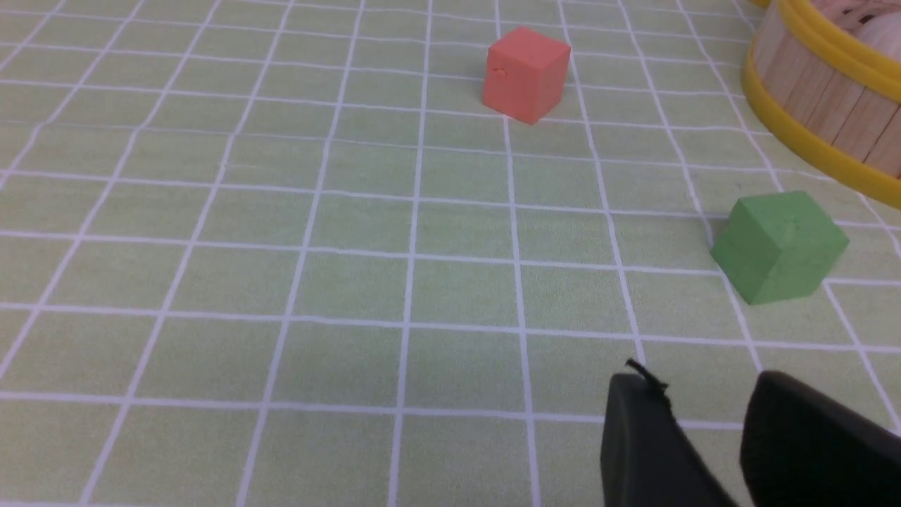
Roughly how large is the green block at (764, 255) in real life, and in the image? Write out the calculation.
Real size ~ 5.0 cm
Endpoints: (733, 285), (819, 204)
Apparent size = sqrt((819 - 733)**2 + (285 - 204)**2) = 118 px
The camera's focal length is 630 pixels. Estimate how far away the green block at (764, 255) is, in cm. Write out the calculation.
Distance from the camera = focal length * real size / apparent size = 630 * 5.0 / 118 = 26.7 cm
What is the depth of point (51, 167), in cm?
30.8
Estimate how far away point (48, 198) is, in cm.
29.2
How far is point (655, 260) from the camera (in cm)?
29.7
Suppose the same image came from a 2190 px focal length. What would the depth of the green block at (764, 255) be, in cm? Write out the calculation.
Distance from the camera = focal length * real size / apparent size = 2190 * 5.0 / 118 = 92.8 cm
